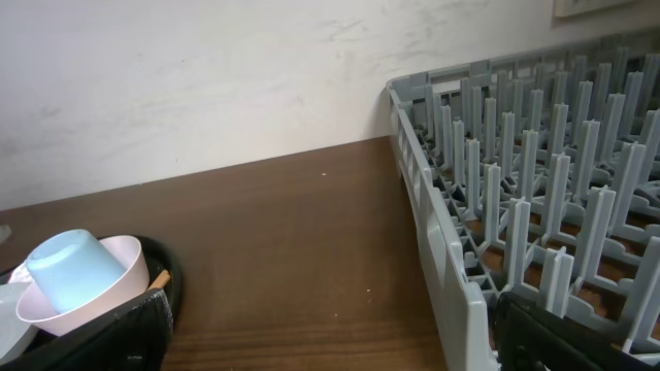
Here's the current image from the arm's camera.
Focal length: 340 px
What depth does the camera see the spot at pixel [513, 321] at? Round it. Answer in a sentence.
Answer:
From where the picture was taken, the spot at pixel [513, 321] is about 3 in away.
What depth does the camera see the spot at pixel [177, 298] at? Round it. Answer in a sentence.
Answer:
From where the picture was taken, the spot at pixel [177, 298] is about 14 in away.
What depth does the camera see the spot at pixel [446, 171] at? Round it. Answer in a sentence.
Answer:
From where the picture was taken, the spot at pixel [446, 171] is about 18 in away.
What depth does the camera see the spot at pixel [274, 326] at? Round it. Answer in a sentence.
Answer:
From where the picture was taken, the spot at pixel [274, 326] is about 12 in away.
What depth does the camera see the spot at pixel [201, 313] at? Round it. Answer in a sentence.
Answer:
From where the picture was taken, the spot at pixel [201, 313] is about 13 in away.
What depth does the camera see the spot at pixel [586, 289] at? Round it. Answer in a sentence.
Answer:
From where the picture was taken, the spot at pixel [586, 289] is about 11 in away.
